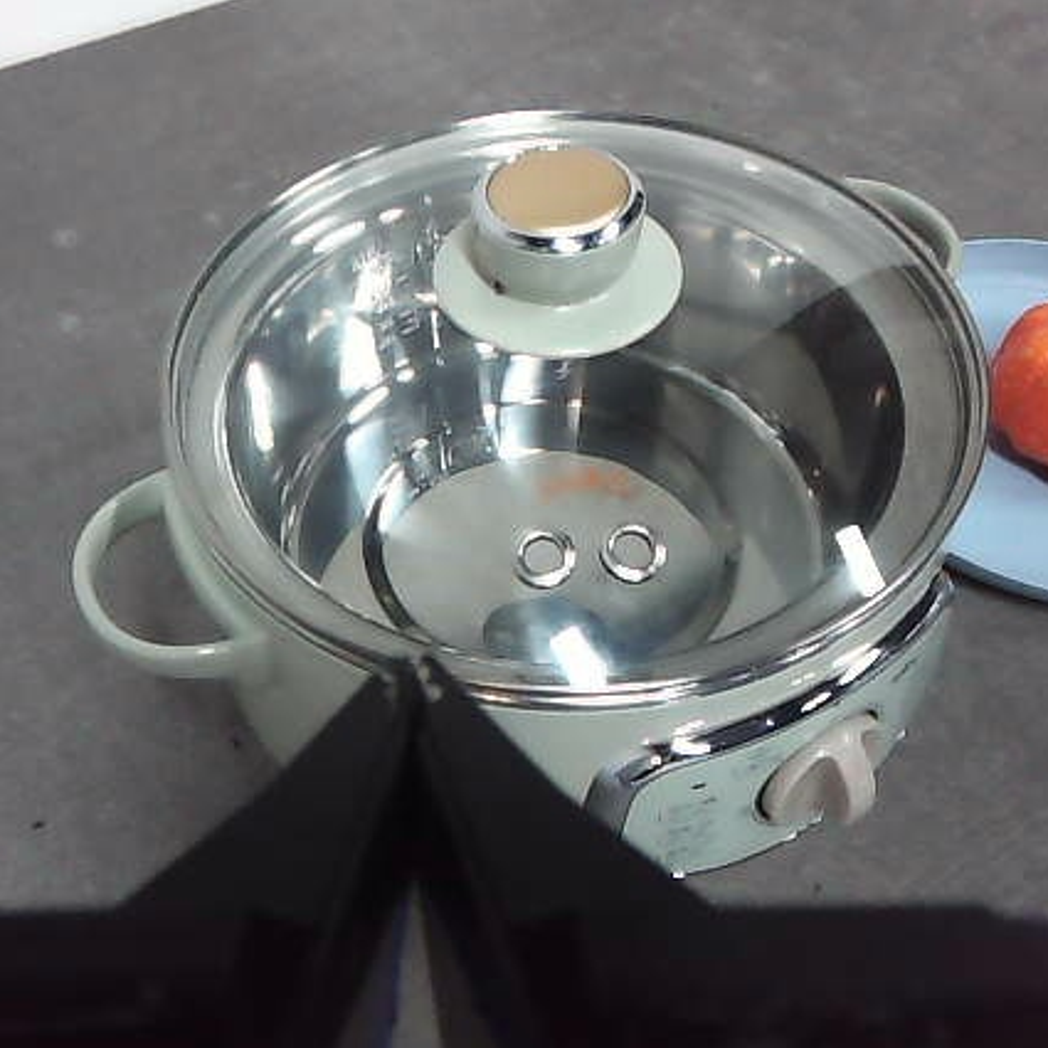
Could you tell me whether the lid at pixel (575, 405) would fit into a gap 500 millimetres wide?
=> Yes.
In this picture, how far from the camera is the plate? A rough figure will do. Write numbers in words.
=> Four hundred thirty-six millimetres.
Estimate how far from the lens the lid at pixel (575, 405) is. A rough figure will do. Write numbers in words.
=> Four hundred fifty millimetres.
